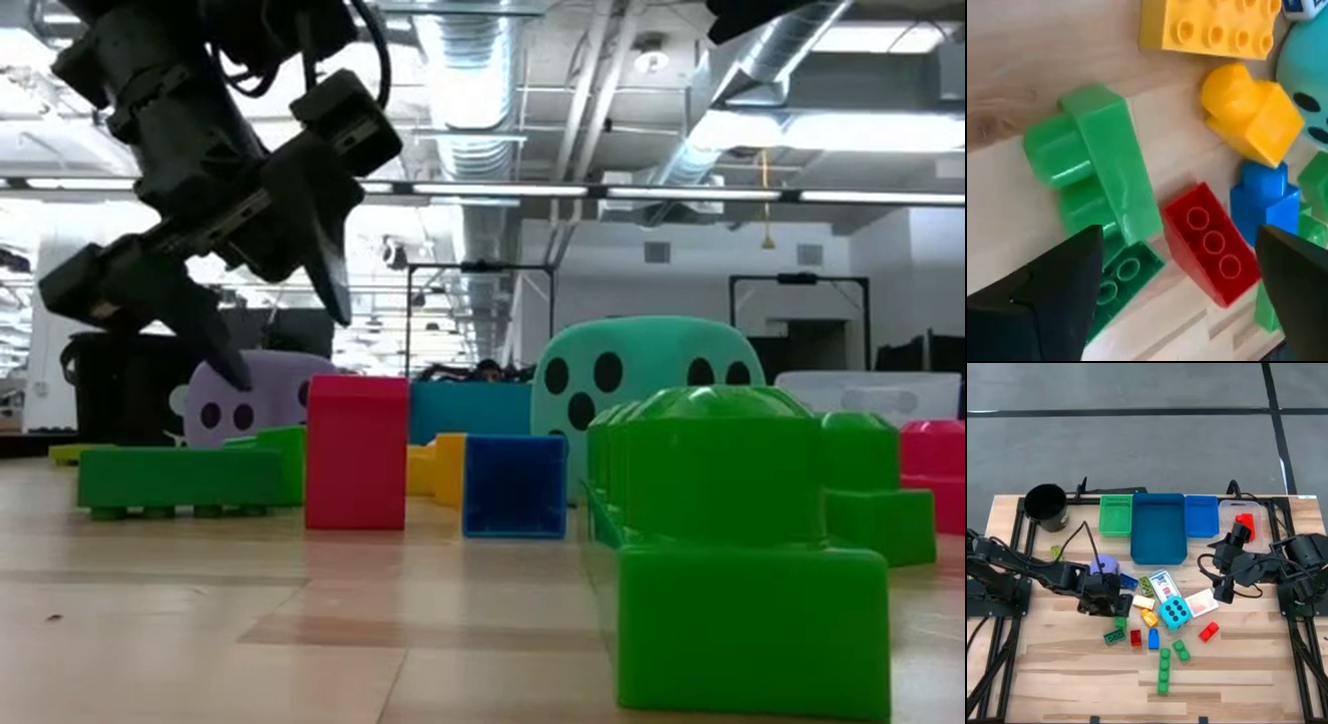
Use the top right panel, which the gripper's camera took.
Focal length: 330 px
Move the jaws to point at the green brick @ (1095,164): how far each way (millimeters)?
Left 32 mm / up 21 mm

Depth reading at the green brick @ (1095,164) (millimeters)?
About 121 mm

